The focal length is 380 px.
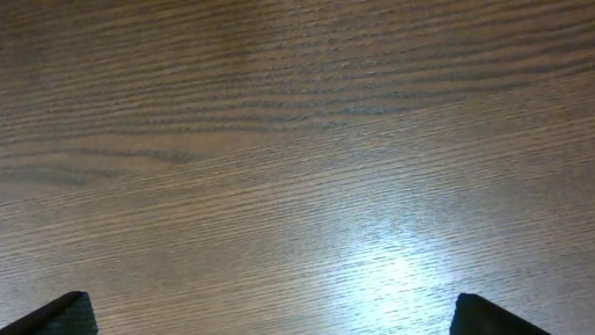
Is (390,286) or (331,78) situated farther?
(390,286)

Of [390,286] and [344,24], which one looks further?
[390,286]

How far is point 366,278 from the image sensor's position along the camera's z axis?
0.209m

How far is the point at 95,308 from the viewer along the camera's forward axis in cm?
19.3

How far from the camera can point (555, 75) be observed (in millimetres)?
193

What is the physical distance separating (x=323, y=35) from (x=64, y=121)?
4.97 inches

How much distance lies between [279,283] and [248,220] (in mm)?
41

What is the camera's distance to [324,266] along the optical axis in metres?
0.204

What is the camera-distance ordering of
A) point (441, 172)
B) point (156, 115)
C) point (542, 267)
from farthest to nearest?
point (542, 267), point (441, 172), point (156, 115)

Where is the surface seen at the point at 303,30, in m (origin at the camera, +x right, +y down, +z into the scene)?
(0.003, -0.062, 0.171)

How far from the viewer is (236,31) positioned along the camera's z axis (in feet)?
0.549

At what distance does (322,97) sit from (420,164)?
6.1cm

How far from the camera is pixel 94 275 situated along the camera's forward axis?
18.8cm

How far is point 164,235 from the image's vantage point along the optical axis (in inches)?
7.39

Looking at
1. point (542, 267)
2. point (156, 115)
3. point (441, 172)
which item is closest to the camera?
point (156, 115)

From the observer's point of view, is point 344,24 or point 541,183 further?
point 541,183

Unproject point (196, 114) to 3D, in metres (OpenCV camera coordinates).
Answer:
(-0.048, -0.025, 0.174)

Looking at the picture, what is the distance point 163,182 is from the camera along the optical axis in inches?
7.10

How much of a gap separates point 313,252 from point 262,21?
0.118 metres

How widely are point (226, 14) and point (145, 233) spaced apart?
0.113 meters

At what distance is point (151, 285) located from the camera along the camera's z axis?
0.194m

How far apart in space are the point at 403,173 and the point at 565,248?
108 mm

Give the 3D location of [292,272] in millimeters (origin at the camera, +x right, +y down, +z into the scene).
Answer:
(-3, 57, 202)
